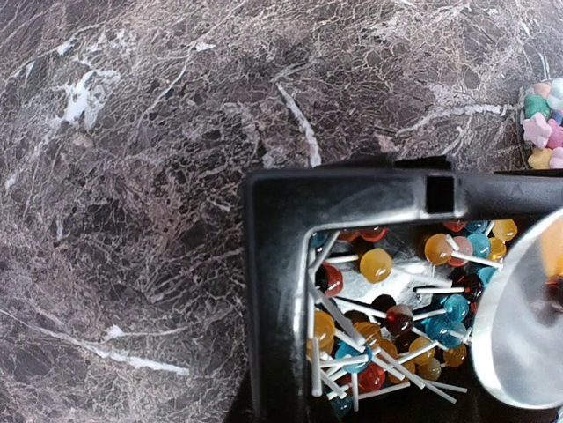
Depth to the surface at (155, 312), please. Tell me briefly.
Around 128 mm.
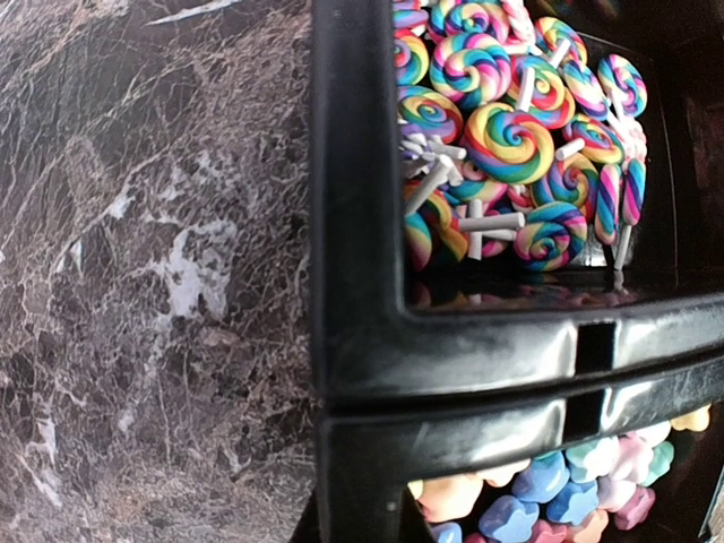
Depth to the surface at (126, 348), please. Tell me briefly.
Around 112 mm.
